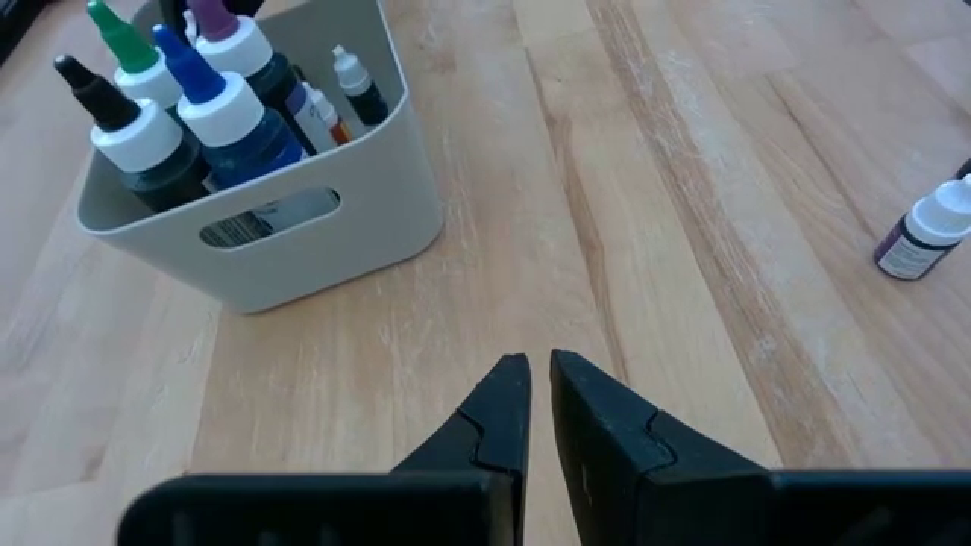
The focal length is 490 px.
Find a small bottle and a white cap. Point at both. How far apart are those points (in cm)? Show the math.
Small bottle: pixel (932, 228), depth ≈ 17.0 cm
White cap: pixel (137, 146), depth ≈ 18.0 cm
Difference across the image ≈ 28.7 cm
Depth difference = 18.0 - 17.0 = 1.0 cm
Distance = √(difference across the image² + depth difference²) = √(28.7² + 1.0²) = 28.7 cm
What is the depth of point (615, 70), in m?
0.293
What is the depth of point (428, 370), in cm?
21.3
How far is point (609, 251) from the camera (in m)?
0.227
